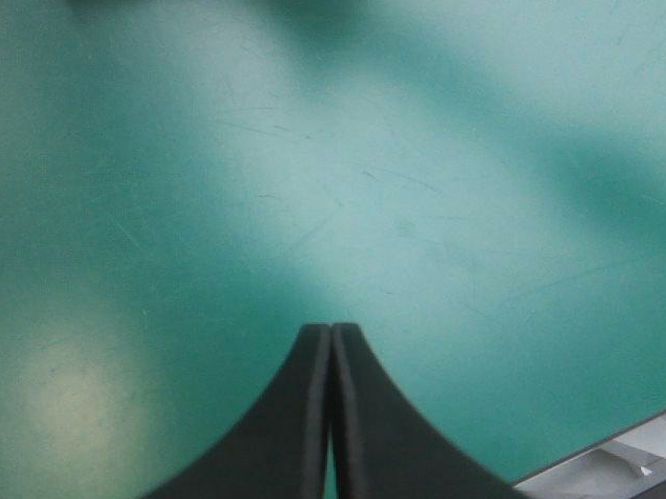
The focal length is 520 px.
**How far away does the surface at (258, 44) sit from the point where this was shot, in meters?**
The depth is 0.302 m.

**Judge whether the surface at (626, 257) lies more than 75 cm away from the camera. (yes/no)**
no

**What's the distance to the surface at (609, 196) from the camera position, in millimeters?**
Looks like 317 mm.

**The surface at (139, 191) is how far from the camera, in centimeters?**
The depth is 29.5 cm.

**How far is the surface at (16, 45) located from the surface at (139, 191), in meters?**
It's about 0.109 m.

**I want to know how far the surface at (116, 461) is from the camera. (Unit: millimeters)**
The surface at (116, 461) sits about 287 mm away.

